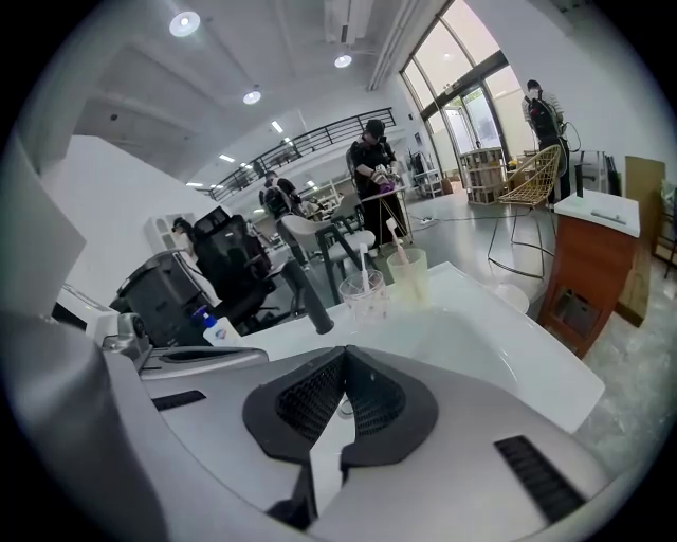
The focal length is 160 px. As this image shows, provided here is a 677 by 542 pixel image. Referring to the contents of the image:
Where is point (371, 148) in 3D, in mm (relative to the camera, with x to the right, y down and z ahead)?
(251, -1196, 1330)

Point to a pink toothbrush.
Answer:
[398, 241]

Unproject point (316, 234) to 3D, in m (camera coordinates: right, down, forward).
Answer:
(-0.159, -0.199, 0.849)

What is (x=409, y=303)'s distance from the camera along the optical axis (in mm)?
314

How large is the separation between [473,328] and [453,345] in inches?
1.76

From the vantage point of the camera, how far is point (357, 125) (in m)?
4.41

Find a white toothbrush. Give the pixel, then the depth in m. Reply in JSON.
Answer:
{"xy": [364, 269], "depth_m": 0.335}

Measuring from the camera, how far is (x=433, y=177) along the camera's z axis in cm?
385.5

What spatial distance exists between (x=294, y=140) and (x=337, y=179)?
6.576 ft

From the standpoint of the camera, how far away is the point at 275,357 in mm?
325

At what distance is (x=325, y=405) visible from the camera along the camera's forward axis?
0.258ft

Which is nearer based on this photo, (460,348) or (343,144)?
(460,348)

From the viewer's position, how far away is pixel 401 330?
271mm

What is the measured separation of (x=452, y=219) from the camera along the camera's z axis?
1961 millimetres

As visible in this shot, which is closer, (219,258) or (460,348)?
(460,348)

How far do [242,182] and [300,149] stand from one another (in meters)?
2.28

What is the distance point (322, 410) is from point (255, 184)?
629.2 centimetres

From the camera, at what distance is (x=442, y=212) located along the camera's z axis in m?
2.39

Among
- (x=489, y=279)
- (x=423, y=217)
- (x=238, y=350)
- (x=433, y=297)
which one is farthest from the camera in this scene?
(x=423, y=217)
